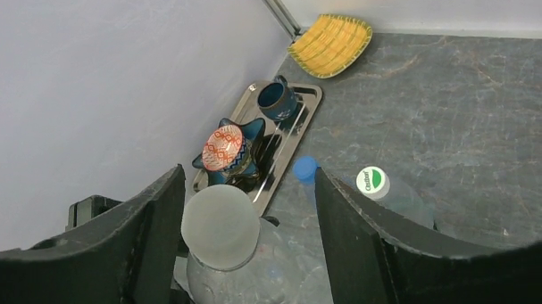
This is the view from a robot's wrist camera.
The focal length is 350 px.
If the plain white cap seen at 221,223 were packed so it is in the same image column as the blue cap seen at 304,168, would that mean pushing it right?
[A] no [B] yes
=> B
To place a cup beside the blue cap seen at 304,168 on the side away from the plain white cap seen at 221,223, should it go left or right of the blue cap seen at 304,168 in the image?
[A] right [B] left
=> A
